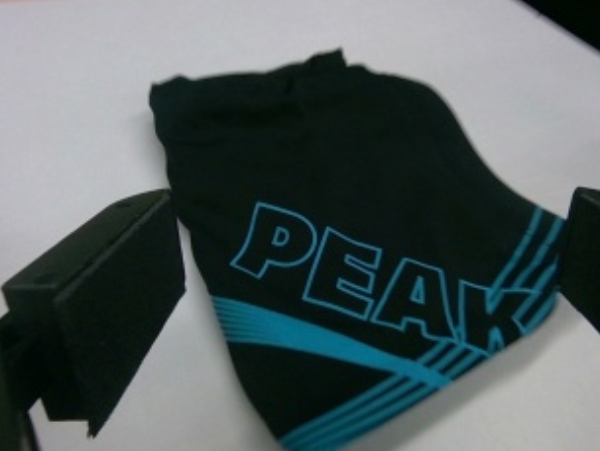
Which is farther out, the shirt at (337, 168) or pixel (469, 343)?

The shirt at (337, 168).

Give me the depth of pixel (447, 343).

17.9 cm.

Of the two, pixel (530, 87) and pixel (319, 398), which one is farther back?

Pixel (530, 87).

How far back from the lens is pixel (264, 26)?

38.1 cm.

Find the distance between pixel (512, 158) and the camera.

30.7 cm.

